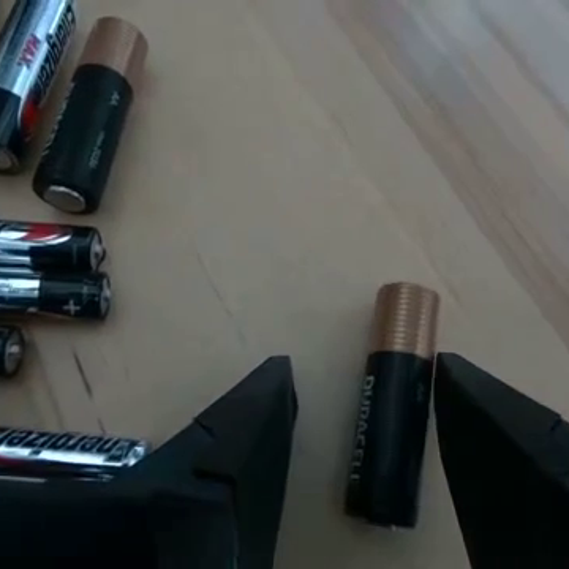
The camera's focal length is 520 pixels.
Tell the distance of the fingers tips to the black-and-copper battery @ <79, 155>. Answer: Approximately 75 millimetres.
